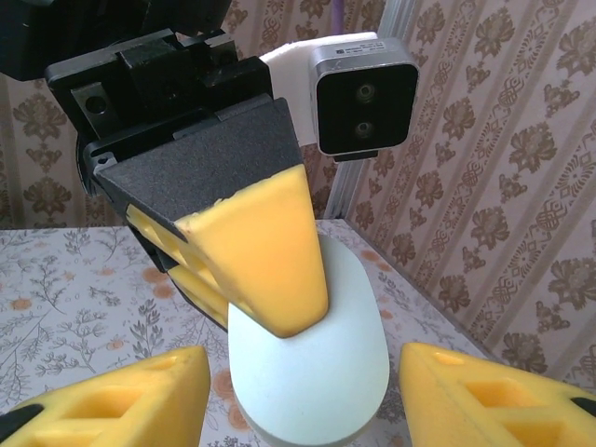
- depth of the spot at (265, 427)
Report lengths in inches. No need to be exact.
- approx. 3 inches
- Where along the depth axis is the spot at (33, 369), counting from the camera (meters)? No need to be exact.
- approx. 0.37 meters
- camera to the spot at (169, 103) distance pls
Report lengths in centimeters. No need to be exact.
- approx. 11 centimeters
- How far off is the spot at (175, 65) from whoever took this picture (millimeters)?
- approx. 111 millimeters
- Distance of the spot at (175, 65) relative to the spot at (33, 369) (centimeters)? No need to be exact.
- approx. 40 centimeters
